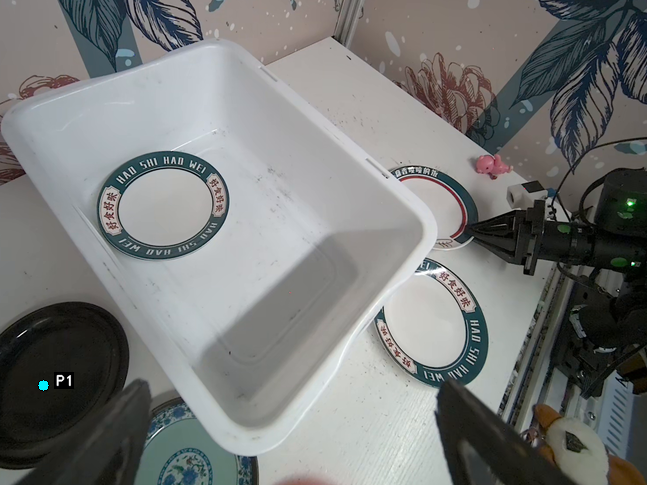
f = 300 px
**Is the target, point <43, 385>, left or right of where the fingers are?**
Left

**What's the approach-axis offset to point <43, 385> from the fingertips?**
Around 15.4cm

